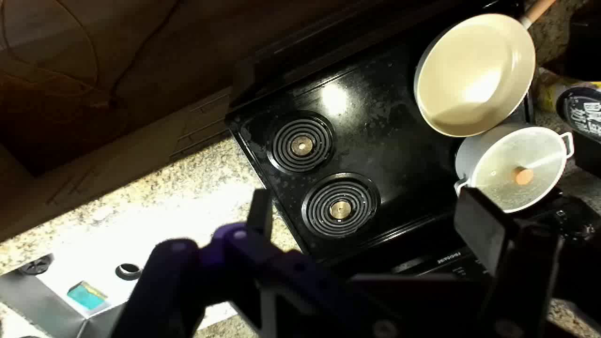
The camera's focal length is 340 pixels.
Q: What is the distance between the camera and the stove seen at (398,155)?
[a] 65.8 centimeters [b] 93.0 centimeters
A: b
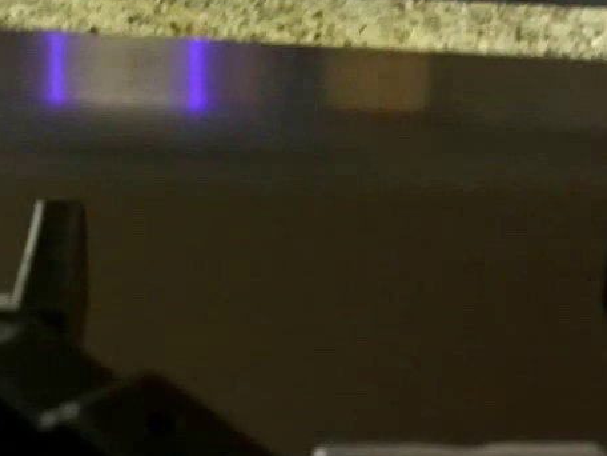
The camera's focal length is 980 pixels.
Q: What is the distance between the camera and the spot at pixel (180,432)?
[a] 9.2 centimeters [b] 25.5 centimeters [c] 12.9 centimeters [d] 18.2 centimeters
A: a
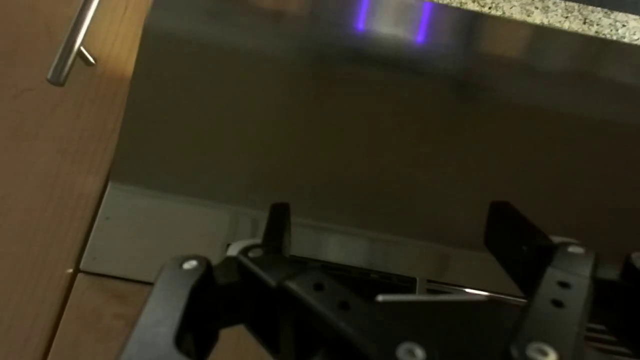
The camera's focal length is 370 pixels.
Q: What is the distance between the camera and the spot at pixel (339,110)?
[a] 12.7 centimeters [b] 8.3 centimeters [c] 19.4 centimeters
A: c
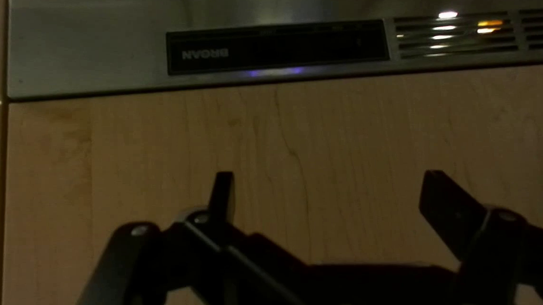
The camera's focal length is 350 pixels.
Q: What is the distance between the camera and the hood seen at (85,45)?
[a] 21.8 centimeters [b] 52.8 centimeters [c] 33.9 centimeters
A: a
